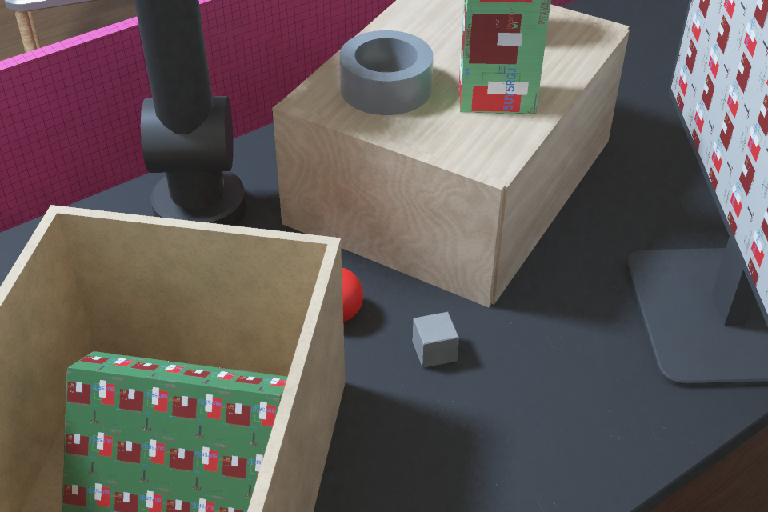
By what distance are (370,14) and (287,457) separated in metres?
0.932

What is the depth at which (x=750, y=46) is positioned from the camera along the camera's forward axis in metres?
1.092

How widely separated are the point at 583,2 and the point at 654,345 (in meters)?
0.808

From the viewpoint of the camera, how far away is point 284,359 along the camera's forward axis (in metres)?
1.135

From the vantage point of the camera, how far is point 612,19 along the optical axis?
1.746m

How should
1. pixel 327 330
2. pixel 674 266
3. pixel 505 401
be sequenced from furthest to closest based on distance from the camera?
pixel 674 266 → pixel 505 401 → pixel 327 330

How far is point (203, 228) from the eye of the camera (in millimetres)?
1021

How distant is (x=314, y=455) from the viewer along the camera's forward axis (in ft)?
3.302

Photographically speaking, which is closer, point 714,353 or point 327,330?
point 327,330

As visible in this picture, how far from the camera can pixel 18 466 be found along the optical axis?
3.330 ft

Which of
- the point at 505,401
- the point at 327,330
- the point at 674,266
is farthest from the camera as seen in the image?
the point at 674,266

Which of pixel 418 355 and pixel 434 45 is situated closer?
pixel 418 355

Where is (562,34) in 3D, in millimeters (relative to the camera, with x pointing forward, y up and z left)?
(1358, 292, -235)

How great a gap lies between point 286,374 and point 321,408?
5.86 inches

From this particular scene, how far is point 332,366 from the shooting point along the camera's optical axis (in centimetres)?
105.3

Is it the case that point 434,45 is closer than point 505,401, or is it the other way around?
point 505,401

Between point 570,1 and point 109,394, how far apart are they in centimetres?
126.5

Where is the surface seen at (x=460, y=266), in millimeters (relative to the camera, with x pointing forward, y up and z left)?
(1230, -12, -91)

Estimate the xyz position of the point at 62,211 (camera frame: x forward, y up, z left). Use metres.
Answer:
(1.038, 0.045, 0.325)

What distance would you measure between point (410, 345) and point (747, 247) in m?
0.390

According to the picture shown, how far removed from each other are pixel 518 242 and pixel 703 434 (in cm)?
31.1

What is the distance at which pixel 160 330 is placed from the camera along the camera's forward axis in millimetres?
1136

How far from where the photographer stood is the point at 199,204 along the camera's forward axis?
1322mm
